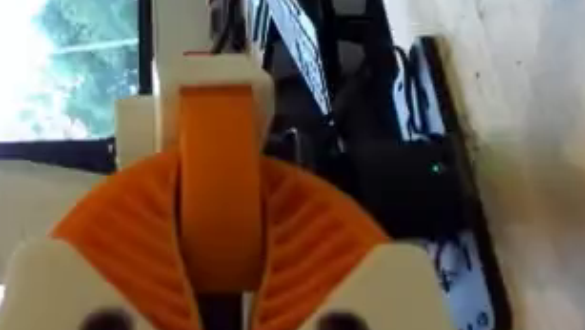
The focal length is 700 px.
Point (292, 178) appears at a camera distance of 16 centimeters.
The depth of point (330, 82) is 75 centimeters.
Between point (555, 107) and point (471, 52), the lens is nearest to point (555, 107).
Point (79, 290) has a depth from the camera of 12 centimeters.
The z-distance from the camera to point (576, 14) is 32 centimeters.
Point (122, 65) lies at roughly 294 centimeters from the camera.
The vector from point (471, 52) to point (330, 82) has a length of 34 centimeters.
